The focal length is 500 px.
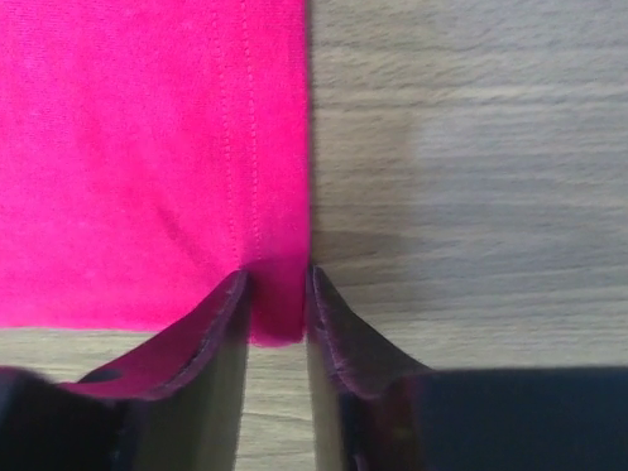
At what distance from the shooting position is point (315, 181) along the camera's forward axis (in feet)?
0.449

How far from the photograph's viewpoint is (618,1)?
0.112 metres

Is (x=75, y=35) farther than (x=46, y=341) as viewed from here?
No

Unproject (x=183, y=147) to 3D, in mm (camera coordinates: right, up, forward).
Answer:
(-35, 24, 133)

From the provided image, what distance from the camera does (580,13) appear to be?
4.46 inches

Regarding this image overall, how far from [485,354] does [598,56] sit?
0.092 m

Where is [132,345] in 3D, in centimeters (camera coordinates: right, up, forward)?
(-6.2, -3.8, 17.0)

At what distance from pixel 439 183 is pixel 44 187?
0.112 m

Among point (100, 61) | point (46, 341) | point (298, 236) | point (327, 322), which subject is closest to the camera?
point (327, 322)

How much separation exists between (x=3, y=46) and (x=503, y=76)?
0.127 metres

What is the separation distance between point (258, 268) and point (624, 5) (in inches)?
4.43

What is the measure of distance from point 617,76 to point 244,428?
0.160 meters

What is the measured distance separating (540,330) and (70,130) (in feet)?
0.489

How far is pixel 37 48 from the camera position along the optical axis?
12.3 centimetres

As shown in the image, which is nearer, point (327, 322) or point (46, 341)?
point (327, 322)

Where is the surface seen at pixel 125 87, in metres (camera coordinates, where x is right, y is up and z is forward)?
(-0.049, 0.038, 0.126)

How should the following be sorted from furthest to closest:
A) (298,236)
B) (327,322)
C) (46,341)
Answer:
(46,341) → (298,236) → (327,322)

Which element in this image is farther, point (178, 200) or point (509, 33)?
point (178, 200)

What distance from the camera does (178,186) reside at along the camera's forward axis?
0.139 m

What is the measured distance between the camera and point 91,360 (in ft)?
0.572

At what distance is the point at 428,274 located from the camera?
14.9 cm

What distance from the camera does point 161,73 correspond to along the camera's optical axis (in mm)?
124

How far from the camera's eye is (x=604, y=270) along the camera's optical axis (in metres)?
0.144
